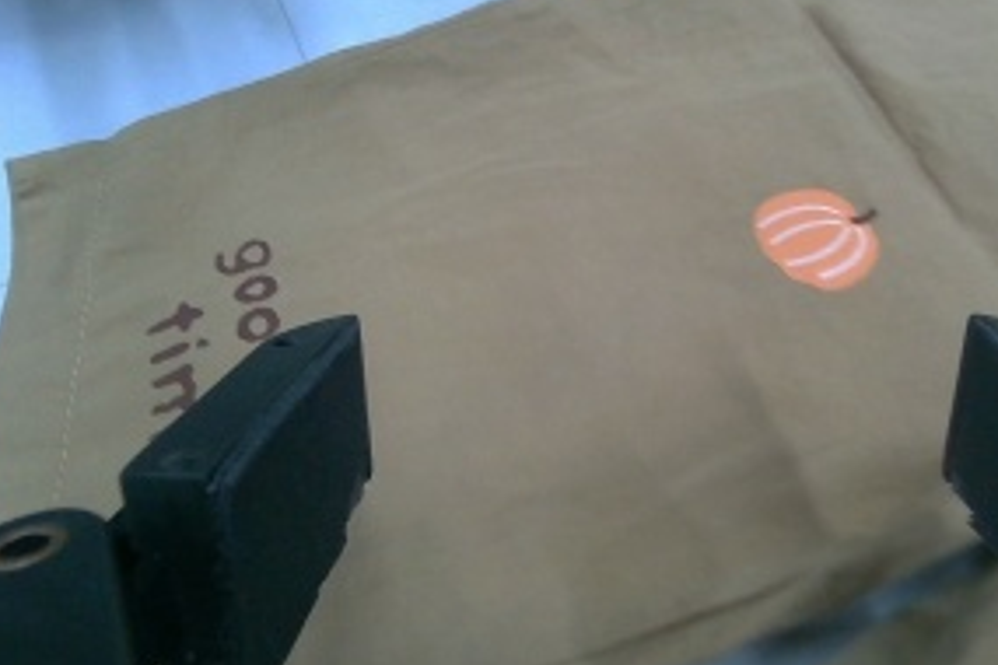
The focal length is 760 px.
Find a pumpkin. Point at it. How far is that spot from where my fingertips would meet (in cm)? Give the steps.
Where the fingertips would meet: pixel (647, 358), depth ≈ 11.2 cm
Pumpkin: pixel (814, 239), depth ≈ 16.7 cm
Forward = object depth - fingertip depth = 16.7 - 11.2 = 5.5 cm
Right of the fingertips ≈ 4.1 cm
Down from the fingertips ≈ -2.3 cm
Total distance = √(forward² + right² + down²) = √(5.5² + 4.1² + (-2.3)²) = 7.2 cm
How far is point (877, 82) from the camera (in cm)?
19.2
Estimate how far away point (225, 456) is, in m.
0.066
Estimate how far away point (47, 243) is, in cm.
17.9
